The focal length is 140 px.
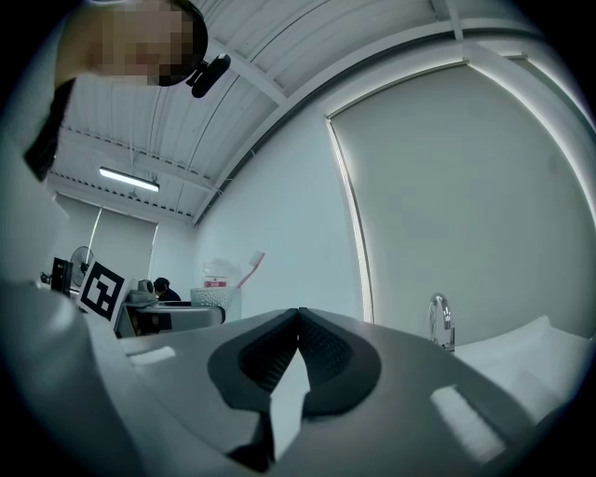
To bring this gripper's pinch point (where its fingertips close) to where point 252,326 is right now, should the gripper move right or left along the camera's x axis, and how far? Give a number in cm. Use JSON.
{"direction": "left", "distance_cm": 2.2}

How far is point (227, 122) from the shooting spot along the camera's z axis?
1.299 m

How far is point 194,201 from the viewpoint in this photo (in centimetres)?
270.7

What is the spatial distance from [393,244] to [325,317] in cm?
66.8

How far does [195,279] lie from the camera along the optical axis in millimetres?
2510

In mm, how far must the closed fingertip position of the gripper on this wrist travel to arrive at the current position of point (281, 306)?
750

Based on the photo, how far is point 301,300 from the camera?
68.9cm

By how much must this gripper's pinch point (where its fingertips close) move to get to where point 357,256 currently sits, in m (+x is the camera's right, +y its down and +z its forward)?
(0.268, 0.031, 0.510)

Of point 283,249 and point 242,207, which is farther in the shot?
point 242,207

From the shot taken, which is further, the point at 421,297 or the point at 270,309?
the point at 270,309

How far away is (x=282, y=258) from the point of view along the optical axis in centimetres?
85.0

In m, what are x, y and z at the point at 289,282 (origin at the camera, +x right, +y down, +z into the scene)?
(-0.061, 0.250, 0.770)

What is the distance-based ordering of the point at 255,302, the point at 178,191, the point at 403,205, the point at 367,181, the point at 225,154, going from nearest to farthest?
1. the point at 403,205
2. the point at 367,181
3. the point at 255,302
4. the point at 225,154
5. the point at 178,191

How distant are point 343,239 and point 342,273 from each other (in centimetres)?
14.8

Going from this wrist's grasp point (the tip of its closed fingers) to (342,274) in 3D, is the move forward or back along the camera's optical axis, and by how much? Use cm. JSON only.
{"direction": "forward", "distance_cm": 47.2}

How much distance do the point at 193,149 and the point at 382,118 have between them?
231.2 cm

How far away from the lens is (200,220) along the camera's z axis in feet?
10.407

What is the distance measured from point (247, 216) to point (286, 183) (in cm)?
55.1

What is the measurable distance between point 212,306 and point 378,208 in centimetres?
79.3

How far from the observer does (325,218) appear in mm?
704

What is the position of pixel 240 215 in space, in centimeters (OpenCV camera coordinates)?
(-63.9, -24.5, 143.9)

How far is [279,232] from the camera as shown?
927 mm

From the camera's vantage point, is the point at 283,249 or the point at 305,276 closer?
the point at 305,276

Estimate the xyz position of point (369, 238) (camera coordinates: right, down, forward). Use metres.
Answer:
(0.360, -0.002, 0.691)

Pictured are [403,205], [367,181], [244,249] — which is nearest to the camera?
[403,205]

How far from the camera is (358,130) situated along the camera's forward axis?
0.869m

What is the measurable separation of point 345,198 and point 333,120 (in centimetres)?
95.0
